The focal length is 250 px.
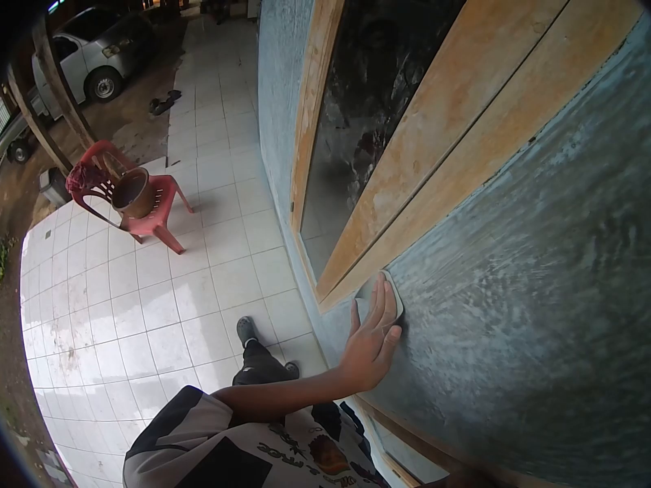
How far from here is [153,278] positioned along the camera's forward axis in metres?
1.485

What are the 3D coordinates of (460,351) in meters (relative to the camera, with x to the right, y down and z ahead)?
(0.153, 0.124, 0.237)

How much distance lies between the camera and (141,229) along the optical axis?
1.211 m

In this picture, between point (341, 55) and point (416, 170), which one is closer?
point (416, 170)

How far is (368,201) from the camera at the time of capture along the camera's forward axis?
38.0cm

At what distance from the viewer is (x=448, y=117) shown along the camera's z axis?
18.0 centimetres

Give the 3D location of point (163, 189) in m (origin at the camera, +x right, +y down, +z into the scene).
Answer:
(-0.967, -0.322, 1.235)

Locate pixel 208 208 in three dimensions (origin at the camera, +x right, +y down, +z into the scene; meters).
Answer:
(-0.886, -0.271, 1.727)

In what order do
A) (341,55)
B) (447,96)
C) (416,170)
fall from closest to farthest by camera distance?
(447,96), (416,170), (341,55)

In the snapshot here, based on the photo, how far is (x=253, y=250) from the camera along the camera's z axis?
1671mm

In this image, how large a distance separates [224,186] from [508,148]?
194.6cm

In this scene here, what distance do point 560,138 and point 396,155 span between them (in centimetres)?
19.6

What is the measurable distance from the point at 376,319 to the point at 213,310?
1.411m

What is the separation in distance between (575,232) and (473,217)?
0.098 meters

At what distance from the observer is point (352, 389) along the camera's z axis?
32.9 centimetres

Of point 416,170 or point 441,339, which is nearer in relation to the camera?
point 416,170

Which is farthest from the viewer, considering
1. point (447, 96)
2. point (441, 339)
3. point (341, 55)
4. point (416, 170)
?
point (341, 55)

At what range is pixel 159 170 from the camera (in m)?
1.656

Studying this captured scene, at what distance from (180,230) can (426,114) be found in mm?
1835

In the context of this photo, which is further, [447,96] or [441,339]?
[441,339]

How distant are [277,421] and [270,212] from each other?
1581 millimetres

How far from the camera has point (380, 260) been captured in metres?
0.394

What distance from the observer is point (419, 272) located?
0.294 meters
